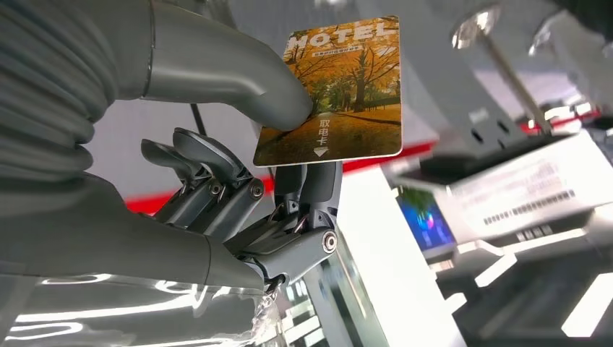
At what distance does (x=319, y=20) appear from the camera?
149.4cm

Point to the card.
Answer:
[338, 94]
